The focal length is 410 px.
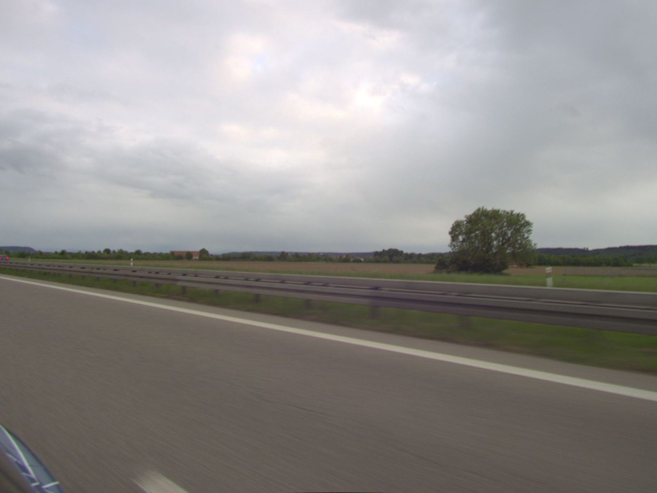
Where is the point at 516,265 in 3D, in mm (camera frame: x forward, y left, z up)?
(77757, -36359, -3493)

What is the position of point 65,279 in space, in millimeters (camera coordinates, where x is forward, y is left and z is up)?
(21860, 13698, -1646)

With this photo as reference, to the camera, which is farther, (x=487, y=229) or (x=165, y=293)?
(x=487, y=229)

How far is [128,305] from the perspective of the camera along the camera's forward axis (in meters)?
11.8

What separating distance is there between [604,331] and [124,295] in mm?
14135

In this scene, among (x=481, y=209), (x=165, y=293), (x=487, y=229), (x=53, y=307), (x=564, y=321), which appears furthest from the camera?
(x=481, y=209)

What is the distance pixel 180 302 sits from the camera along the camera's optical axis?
12.2 m

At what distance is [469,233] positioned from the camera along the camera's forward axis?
75.6 m

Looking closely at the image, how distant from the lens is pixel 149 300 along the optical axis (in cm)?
1292

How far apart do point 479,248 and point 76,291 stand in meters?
66.2

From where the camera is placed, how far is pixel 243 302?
11385mm

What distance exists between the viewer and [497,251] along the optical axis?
7405cm

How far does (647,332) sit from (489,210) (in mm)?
74487

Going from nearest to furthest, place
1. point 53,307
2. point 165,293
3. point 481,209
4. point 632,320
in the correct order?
point 632,320, point 53,307, point 165,293, point 481,209

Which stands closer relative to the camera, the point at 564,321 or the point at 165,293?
the point at 564,321

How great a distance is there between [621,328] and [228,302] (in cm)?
896

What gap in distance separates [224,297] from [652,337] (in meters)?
10.3

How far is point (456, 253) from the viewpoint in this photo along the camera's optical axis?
77.4 meters

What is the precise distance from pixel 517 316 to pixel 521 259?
74003 mm

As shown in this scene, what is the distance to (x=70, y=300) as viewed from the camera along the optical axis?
13.1 metres

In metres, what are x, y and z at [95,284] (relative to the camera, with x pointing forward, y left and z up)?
(18.14, 10.09, -1.59)

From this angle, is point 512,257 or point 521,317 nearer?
point 521,317

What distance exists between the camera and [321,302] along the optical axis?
423 inches
